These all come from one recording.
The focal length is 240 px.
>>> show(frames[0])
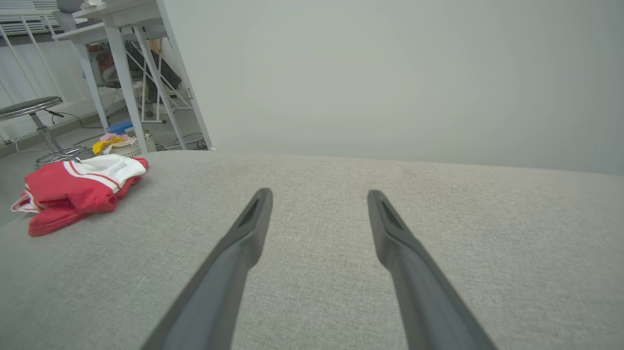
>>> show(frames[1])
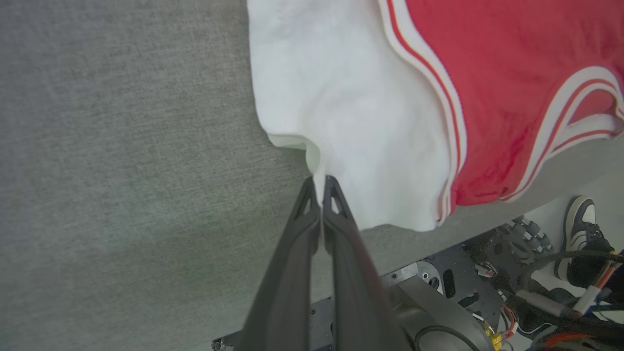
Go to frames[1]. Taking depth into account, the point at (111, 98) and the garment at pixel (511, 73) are 0.22 meters apart.
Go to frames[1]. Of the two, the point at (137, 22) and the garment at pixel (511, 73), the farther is the garment at pixel (511, 73).
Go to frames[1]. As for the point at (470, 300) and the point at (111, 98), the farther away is the point at (470, 300).
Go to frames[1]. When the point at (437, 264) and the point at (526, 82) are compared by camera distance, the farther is the point at (437, 264).
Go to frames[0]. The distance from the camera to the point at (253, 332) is 0.19 meters.
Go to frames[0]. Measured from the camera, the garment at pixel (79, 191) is 0.33 meters away.
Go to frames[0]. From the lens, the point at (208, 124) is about 0.84 meters away.
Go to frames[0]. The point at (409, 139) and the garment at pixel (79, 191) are 0.66 meters apart.
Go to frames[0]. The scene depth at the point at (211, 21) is 0.63 meters.
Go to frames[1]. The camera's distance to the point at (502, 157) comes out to 0.15 meters.
